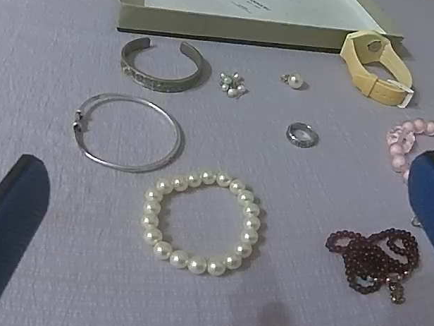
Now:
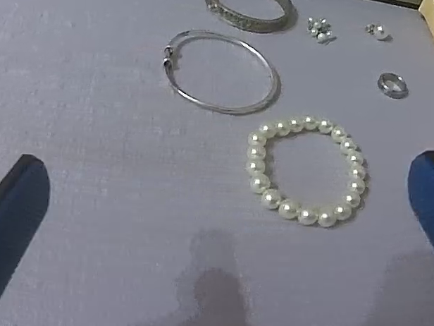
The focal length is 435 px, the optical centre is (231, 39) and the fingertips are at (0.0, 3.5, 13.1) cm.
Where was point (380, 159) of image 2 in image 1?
[279, 208]
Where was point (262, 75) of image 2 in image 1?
[167, 133]
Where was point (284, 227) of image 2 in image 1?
[177, 276]
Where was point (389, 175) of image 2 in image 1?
[288, 224]
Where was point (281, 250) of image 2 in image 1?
[173, 296]
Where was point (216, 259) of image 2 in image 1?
[110, 304]
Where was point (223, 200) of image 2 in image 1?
[120, 252]
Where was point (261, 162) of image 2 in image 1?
[155, 217]
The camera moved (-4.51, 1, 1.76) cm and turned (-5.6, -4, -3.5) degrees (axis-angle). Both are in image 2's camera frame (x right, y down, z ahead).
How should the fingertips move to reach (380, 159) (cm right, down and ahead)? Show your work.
Match in image 1: (279, 208)
Lens distortion: too large to triangulate
Estimated depth ≈ 23.5 cm
Right of the camera ≈ 8.7 cm
Down from the camera ≈ 6.9 cm
From the fingertips = (right, down, depth) − fingertips = (8.7, 6.9, 23.5) − (0.0, 3.5, 13.1) = (8.7, 3.4, 10.4) cm
Between the fingers? no
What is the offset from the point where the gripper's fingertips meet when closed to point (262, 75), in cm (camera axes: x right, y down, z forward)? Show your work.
Match in image 1: (167, 133)
Lens distortion: small
With the camera's turn undone = (167, 133) rotated by (5.6, 4, 3.5) degrees = (194, 86)
Disparity in x = 194 − 262 = -68 px
Pixels from centre = 194 − 231 = -37 px
Depth = (focal length × move right − pixels from centre × move ahead) ÷ disparity = (435 × (-4.51) − (-37) × 1.76) ÷ (-68) = (-1961.85 − (-65.12)) ÷ (-68) = -1896.73 ÷ (-68) = 27.9 cm
Right of the camera = (x − centre x) × depth ÷ focal length = (262 − 231) × 27.9 ÷ 435 = 2.0 cm
Down from the camera = (y − centre y) × depth ÷ focal length = (75 − 39) × 27.9 ÷ 435 = 2.3 cm
From the fingertips = (right, down, depth) − fingertips = (2.0, 2.3, 27.9) − (0.0, 3.5, 13.1) = (2.0, -1.2, 14.8) cm
Between the fingers? no
